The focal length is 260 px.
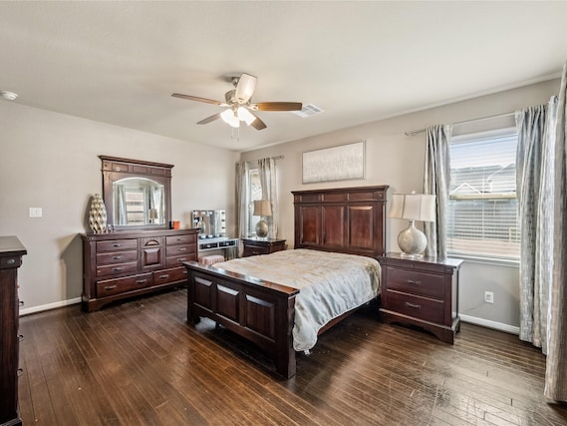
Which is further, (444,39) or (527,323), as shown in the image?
(527,323)

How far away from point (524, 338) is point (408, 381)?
5.27ft

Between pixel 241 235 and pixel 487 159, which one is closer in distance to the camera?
pixel 487 159

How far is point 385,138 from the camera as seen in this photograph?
3904mm

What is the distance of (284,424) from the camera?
65.2 inches

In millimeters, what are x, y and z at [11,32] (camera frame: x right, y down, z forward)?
(-2050, -1359, 1876)

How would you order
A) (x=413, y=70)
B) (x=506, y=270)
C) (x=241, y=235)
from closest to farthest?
(x=413, y=70) → (x=506, y=270) → (x=241, y=235)

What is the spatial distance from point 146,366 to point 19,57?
2.92 m

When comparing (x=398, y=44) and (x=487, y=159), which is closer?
(x=398, y=44)

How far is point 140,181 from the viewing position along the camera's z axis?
171 inches

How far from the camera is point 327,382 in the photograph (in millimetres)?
2084

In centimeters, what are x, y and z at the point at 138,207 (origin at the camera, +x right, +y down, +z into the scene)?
(-246, -10, 431)

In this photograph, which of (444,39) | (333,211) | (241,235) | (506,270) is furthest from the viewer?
(241,235)

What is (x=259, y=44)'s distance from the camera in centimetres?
208

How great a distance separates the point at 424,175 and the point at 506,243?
1.16 meters

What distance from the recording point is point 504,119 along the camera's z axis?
9.98ft

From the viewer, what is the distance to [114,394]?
1872mm

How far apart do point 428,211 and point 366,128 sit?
5.53ft

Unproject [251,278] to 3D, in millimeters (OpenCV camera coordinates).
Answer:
(-307, 622, 2470)

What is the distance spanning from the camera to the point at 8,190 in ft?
10.2

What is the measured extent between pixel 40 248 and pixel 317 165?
168 inches

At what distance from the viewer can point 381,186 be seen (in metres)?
3.82

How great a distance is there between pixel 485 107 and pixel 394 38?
1814 millimetres
